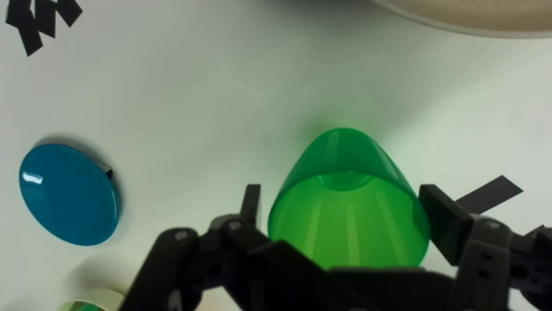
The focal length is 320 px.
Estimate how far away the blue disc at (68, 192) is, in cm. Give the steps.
Actual size: about 9.8 cm
Edge pixels: (20, 164), (118, 223)
Size in pixels = sqrt((118 - 20)^2 + (223 - 164)^2) = 114 px
Depth = focal length * actual size / size in pixels = 320 * 9.8 / 114 = 27.5 cm
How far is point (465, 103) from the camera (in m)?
0.201
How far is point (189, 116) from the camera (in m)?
0.238
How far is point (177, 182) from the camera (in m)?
0.260
